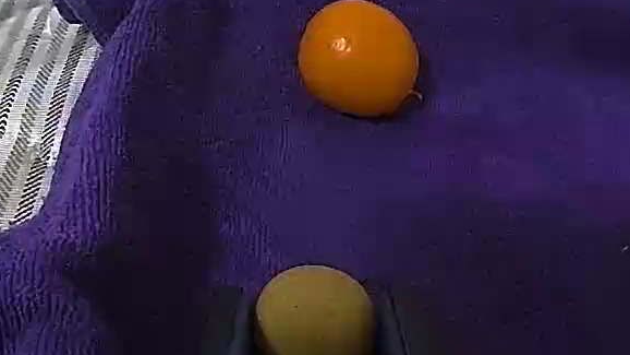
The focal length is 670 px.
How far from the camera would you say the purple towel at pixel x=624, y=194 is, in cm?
18.5 centimeters.
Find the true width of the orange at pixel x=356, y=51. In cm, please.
roughly 3.3 centimeters
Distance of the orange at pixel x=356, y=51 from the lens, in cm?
It's about 17.6 centimeters away.
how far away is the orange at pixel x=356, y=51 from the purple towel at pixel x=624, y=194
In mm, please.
It comes to 91 millimeters.
